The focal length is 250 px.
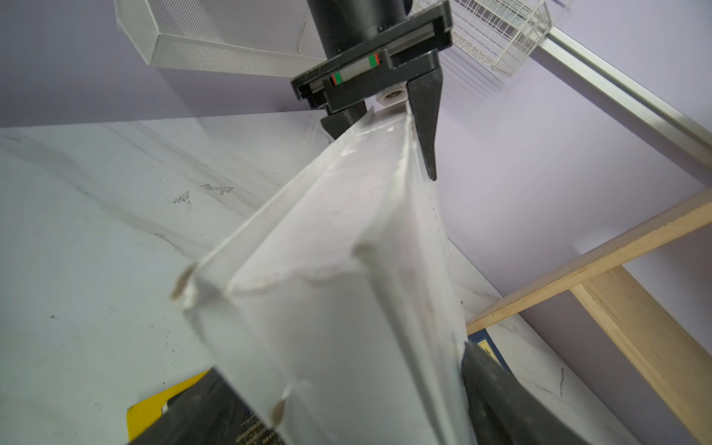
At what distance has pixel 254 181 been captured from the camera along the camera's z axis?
1.507 feet

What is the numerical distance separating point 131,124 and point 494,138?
26.64 inches

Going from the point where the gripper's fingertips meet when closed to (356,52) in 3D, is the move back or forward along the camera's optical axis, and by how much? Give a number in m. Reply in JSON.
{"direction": "forward", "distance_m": 0.053}

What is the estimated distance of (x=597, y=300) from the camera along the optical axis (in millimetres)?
297

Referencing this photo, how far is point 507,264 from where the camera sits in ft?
1.936

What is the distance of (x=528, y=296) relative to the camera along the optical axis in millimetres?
346

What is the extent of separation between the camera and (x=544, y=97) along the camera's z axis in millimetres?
460

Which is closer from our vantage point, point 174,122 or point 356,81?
point 356,81

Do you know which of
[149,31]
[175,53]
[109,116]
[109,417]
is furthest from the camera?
[109,116]

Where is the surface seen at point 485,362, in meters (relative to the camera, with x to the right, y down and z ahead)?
(0.043, 0.044, 0.080)

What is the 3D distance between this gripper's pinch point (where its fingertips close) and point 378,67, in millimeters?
145

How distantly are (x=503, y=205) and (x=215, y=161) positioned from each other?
596 millimetres

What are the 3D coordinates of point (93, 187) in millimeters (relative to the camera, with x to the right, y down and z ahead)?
(-339, -35, 328)

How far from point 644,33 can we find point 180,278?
28.49 inches

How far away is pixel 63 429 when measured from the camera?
20.5 cm

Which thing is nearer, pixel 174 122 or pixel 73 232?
pixel 73 232

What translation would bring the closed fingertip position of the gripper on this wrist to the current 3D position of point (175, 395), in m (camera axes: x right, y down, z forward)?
(-0.156, 0.100, 0.129)

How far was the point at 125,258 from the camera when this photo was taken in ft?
0.972

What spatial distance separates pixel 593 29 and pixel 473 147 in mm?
239

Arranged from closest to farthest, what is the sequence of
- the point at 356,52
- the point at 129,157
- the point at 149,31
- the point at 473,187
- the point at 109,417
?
the point at 356,52 < the point at 109,417 < the point at 149,31 < the point at 129,157 < the point at 473,187

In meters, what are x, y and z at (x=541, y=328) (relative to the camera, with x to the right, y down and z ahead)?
(0.432, 0.240, 0.569)

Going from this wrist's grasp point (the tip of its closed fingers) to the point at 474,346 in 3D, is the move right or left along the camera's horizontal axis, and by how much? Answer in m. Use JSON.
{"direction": "right", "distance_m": 0.045}

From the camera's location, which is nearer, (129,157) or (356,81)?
(356,81)

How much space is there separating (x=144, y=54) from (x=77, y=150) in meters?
0.167

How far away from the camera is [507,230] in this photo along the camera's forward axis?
1.863ft

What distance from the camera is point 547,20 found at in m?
0.414

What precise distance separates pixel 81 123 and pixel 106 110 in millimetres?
39
